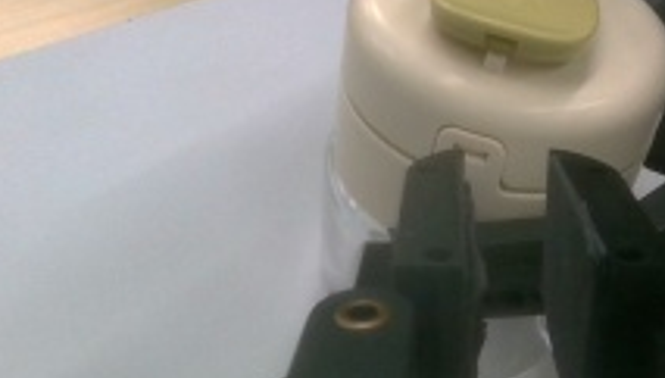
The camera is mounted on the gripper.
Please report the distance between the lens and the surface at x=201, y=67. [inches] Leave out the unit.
12.6

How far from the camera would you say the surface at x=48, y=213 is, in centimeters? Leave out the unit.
25.4

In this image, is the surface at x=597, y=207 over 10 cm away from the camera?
No

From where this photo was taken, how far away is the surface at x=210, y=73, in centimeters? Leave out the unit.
31.8

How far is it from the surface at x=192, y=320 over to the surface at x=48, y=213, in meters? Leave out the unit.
0.069

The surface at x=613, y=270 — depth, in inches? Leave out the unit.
2.9

